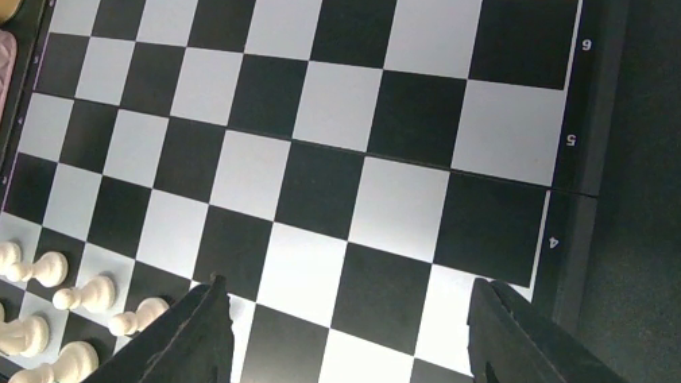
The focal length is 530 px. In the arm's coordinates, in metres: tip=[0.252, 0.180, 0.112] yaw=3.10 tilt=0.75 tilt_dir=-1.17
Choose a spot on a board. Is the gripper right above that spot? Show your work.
Board: pixel (320, 72)
Where the gripper would land: (446, 277)
Error right in the picture: about -0.045 m
Error up in the picture: about 0.077 m
Picture right, in the arm's axes = (cos(yaw), sin(yaw)) = (cos(3.10), sin(3.10)) = (-0.999, 0.042)
Picture up, in the arm's axes = (-sin(yaw), cos(yaw)) = (-0.042, -0.999)
Move = error right * picture right + error up * picture up = -0.045 * (-0.999, 0.042) + 0.077 * (-0.042, -0.999) = (0.042, -0.079) m
Goal = tip + move = (0.252, 0.180) + (0.042, -0.079) = (0.294, 0.101) m
Distance to move = sqrt(0.042^2 + (-0.079)^2) = 0.089 m
Lined up (within 0.02 m)? 0.089 >= 0.02, so no
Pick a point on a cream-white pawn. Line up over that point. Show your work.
Cream-white pawn: pixel (77, 360)
Where the gripper would land: (446, 277)
Error right in the picture: about -0.156 m
Error up in the picture: about -0.039 m
Picture right, in the arm's axes = (cos(yaw), sin(yaw)) = (cos(3.10), sin(3.10)) = (-0.999, 0.042)
Picture up, in the arm's axes = (-sin(yaw), cos(yaw)) = (-0.042, -0.999)
Move = error right * picture right + error up * picture up = -0.156 * (-0.999, 0.042) + (-0.039) * (-0.042, -0.999) = (0.157, 0.032) m
Goal = tip + move = (0.252, 0.180) + (0.157, 0.032) = (0.409, 0.212) m
Distance to move = sqrt(0.157^2 + 0.032^2) = 0.160 m
Lined up before moving (within 0.02 m)? 0.160 >= 0.02, so no
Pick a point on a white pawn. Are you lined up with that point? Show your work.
White pawn: pixel (126, 324)
Where the gripper would land: (446, 277)
Error right in the picture: about -0.116 m
Error up in the picture: about -0.019 m
Picture right, in the arm's axes = (cos(yaw), sin(yaw)) = (cos(3.10), sin(3.10)) = (-0.999, 0.042)
Picture up, in the arm's axes = (-sin(yaw), cos(yaw)) = (-0.042, -0.999)
Move = error right * picture right + error up * picture up = -0.116 * (-0.999, 0.042) + (-0.019) * (-0.042, -0.999) = (0.117, 0.014) m
Goal = tip + move = (0.252, 0.180) + (0.117, 0.014) = (0.369, 0.194) m
Distance to move = sqrt(0.117^2 + 0.014^2) = 0.118 m
Lined up (within 0.02 m)? 0.118 >= 0.02, so no
